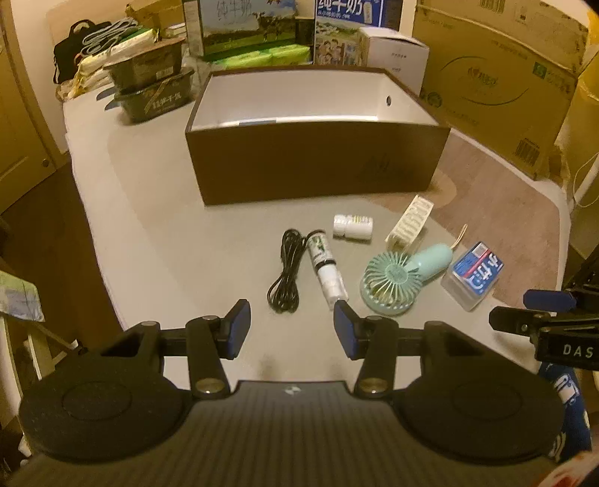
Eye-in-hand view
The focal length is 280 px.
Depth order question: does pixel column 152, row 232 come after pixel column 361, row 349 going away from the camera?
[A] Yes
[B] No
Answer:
A
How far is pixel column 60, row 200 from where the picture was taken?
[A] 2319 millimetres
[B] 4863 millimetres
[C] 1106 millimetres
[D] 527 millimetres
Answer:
C
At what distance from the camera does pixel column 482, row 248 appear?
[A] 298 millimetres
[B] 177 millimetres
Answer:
A
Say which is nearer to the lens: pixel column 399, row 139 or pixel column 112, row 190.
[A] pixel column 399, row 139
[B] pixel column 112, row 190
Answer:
A
